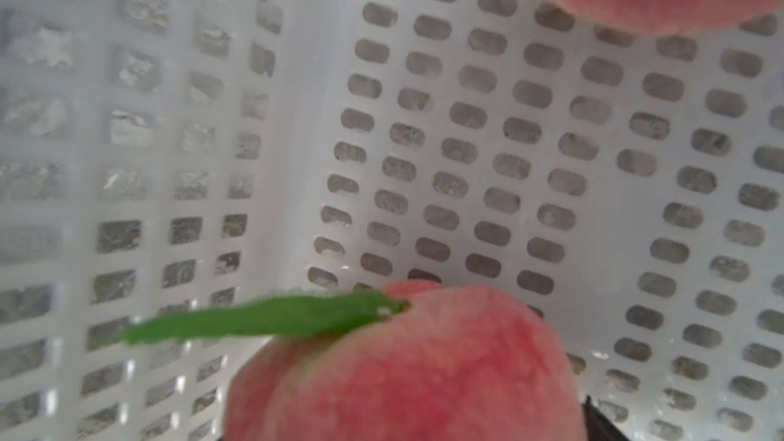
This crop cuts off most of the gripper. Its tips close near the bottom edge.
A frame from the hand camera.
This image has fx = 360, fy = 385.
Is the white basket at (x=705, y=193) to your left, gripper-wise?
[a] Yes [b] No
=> b
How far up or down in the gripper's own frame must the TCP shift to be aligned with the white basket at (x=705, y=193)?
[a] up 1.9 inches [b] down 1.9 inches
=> a
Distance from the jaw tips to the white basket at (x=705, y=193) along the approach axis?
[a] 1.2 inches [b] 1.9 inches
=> a
